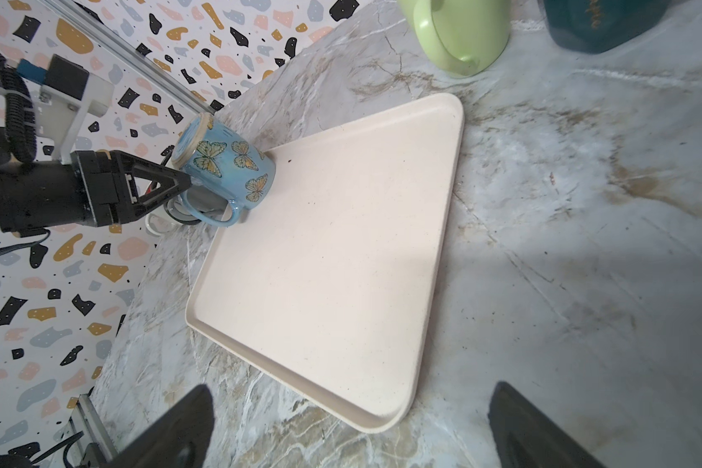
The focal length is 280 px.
Query: If the blue butterfly mug at (x=222, y=163) were pushed directly away from the handle at (x=462, y=65), would it move to the left or right in the image?
Result: left
Query: A vertical line sweeps across the photo from right to left. Which does it reach last, the blue butterfly mug at (x=222, y=163) or the handle at (x=462, y=65)?
Result: the blue butterfly mug
Query: Would the green mug at (x=456, y=18) need a longer hook than the blue butterfly mug at (x=222, y=163) to pull it in to the camera?
Result: no
Query: If the arm jogs its gripper a bit to the right in the camera image, does that move it away from or toward the green mug at (x=456, y=18)?
Result: toward
Query: If fog creeps into the image from the top edge, which of the blue butterfly mug at (x=222, y=163) or the green mug at (x=456, y=18) is swallowed first?
Result: the green mug
